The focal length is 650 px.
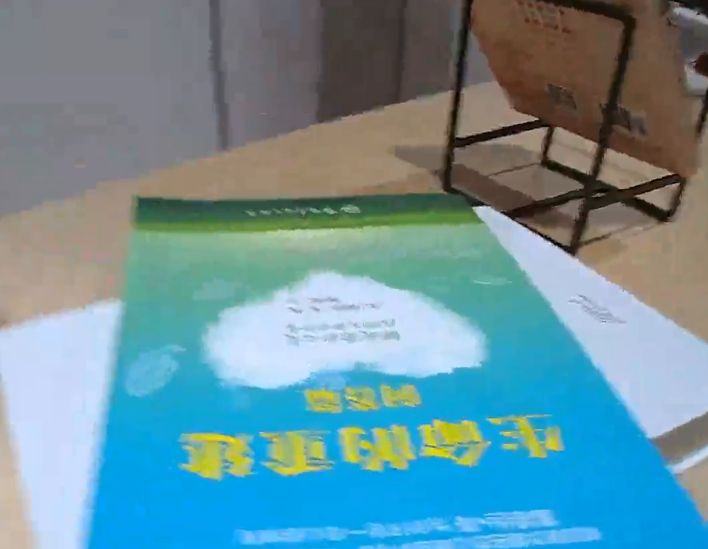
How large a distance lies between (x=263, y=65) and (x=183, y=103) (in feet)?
1.283

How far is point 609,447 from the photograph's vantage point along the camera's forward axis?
20.0 cm

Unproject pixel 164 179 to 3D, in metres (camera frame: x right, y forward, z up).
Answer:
(-0.142, 0.498, 0.078)

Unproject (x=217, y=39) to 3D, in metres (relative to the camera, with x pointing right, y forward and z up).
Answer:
(-0.323, 1.633, 0.590)

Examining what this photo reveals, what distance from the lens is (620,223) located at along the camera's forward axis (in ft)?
1.534

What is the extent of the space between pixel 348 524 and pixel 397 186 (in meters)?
0.358

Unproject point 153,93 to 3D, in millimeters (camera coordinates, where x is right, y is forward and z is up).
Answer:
(-413, 1375, 395)

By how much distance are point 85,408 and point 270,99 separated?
1.677 metres

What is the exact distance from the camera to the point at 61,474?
195mm

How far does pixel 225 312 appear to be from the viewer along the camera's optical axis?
0.825ft

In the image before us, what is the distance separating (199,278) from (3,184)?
1.171 meters

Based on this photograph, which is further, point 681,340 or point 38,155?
point 38,155

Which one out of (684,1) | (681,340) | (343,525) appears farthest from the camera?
(684,1)

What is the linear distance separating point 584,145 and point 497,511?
482 mm

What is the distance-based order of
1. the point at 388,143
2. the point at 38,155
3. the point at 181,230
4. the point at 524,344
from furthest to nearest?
the point at 38,155 > the point at 388,143 > the point at 181,230 > the point at 524,344

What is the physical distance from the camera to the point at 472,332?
248 millimetres

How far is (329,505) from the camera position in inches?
6.79

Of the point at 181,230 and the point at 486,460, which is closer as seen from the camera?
the point at 486,460

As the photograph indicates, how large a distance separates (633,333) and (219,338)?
171mm

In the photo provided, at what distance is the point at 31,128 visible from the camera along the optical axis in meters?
1.228

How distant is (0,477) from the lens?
0.238 meters

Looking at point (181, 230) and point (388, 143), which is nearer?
point (181, 230)

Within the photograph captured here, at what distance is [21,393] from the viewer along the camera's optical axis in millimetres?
227
